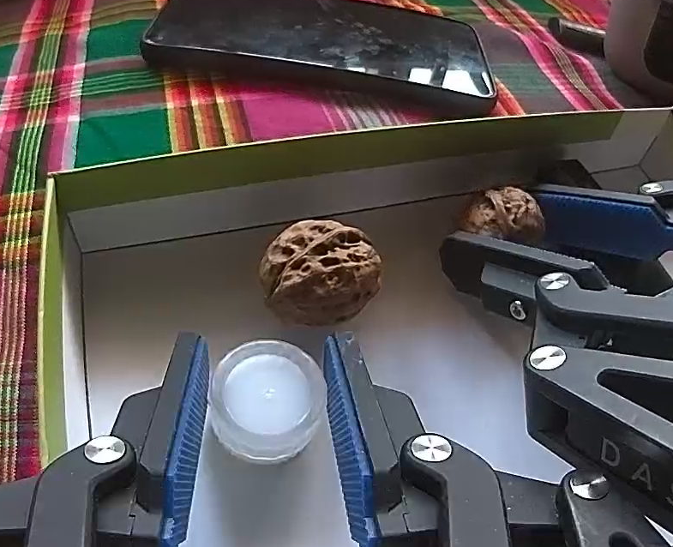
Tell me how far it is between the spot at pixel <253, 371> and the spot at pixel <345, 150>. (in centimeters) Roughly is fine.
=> approx. 7 centimeters
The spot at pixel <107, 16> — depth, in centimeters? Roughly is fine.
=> approx. 23 centimeters
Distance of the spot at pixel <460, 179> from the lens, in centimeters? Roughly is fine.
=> approx. 18 centimeters
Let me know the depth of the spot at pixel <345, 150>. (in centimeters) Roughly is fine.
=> approx. 15 centimeters
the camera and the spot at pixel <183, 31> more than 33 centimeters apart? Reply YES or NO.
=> NO
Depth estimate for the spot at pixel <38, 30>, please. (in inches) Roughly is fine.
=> approx. 9 inches
